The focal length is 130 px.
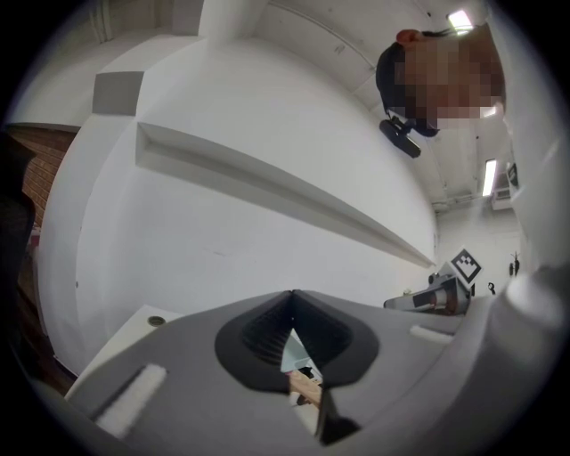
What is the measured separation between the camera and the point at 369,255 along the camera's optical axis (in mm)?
1067

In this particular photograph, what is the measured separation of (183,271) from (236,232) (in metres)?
0.311

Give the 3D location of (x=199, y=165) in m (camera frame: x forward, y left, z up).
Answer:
(0.577, 0.439, 0.315)

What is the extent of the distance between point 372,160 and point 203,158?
1.205 metres

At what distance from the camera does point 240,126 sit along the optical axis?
1.686 feet

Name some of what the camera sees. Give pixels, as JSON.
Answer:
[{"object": "handle", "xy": [305, 386]}]

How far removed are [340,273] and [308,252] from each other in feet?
1.089

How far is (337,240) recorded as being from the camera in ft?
2.975

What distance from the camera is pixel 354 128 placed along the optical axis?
2.899ft

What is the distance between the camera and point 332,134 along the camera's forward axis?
0.751 m

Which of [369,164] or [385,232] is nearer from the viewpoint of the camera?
[369,164]

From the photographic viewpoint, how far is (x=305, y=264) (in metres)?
0.783

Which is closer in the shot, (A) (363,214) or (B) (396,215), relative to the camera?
(A) (363,214)

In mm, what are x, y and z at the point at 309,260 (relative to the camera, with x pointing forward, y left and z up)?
(799, -140, -205)

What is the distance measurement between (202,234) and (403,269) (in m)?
2.196

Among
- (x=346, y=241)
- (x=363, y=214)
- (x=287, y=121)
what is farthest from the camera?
(x=346, y=241)

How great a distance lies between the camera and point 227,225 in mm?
620

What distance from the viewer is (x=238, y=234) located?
2.097ft
